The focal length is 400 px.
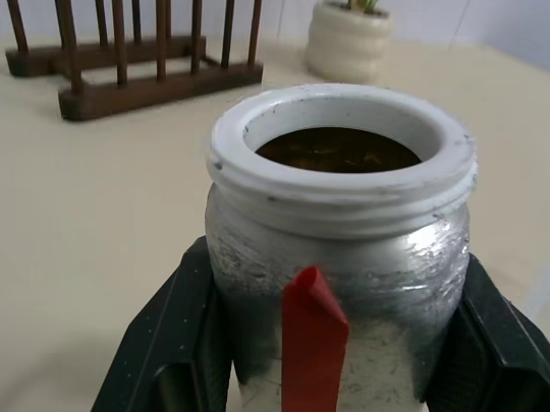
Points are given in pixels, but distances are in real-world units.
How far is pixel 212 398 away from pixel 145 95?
11.05 inches

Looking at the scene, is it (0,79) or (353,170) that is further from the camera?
(0,79)

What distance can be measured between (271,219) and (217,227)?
1.1cm

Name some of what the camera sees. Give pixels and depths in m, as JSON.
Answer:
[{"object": "jar", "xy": [336, 276], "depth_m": 0.057}]

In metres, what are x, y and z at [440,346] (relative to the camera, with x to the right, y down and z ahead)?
(0.028, 0.024, 0.067)

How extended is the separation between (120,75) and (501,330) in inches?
12.54

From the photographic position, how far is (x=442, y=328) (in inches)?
2.51

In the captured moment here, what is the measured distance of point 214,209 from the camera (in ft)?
0.211

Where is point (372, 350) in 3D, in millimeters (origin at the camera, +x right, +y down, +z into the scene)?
(15, 22, 61)

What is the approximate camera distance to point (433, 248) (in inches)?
2.28

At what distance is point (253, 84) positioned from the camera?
15.06 inches

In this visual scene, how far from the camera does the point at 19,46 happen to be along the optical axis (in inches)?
13.11

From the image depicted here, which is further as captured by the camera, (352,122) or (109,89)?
(109,89)

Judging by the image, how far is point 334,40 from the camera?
43.1 centimetres

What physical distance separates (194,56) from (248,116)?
0.309 m

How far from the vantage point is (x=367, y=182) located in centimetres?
5.3

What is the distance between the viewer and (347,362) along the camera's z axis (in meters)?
0.061

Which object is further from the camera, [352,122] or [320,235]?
[352,122]
